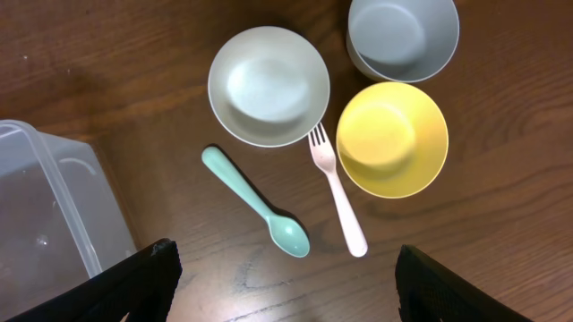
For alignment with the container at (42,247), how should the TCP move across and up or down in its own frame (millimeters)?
Aligning the claw with the container at (42,247) in the gripper's frame takes 261 mm left and 143 mm down.

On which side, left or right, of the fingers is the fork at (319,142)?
Going by the photo, right.

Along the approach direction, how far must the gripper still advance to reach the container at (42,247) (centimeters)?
16.9 cm along the approach axis.

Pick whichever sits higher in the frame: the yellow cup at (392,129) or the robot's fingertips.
The yellow cup at (392,129) is higher in the frame.

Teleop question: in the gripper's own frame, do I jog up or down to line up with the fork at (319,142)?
In the gripper's frame, the vertical direction toward the fork at (319,142) is down.

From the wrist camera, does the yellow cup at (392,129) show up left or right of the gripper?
Right!

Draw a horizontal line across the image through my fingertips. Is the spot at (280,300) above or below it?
In the image, the spot at (280,300) is below the fingertips.

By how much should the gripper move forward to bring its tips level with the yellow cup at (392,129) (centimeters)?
It's 25.1 cm.

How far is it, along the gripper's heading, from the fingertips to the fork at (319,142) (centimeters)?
Approx. 24.0 cm.

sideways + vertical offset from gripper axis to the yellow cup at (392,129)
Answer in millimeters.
The gripper should go 125 mm right and 37 mm down.

